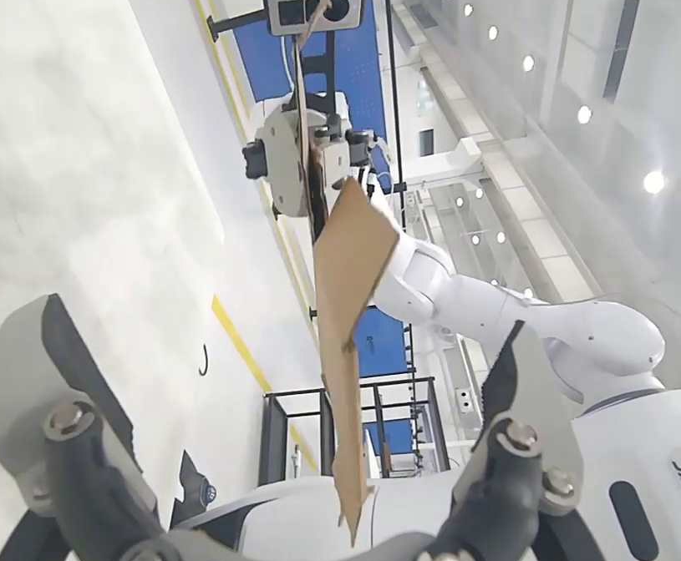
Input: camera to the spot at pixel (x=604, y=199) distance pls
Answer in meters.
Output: Around 5.06 m
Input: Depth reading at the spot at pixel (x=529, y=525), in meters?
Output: Around 0.06 m
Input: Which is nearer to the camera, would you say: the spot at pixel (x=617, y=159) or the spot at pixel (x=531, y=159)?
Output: The spot at pixel (x=617, y=159)
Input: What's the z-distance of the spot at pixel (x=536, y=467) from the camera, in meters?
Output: Around 0.07 m
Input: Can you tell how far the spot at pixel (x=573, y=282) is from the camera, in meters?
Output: Around 5.25 m
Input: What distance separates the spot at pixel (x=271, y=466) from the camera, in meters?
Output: Around 2.33 m
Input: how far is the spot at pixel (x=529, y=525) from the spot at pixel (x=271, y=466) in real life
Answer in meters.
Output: Around 2.55 m
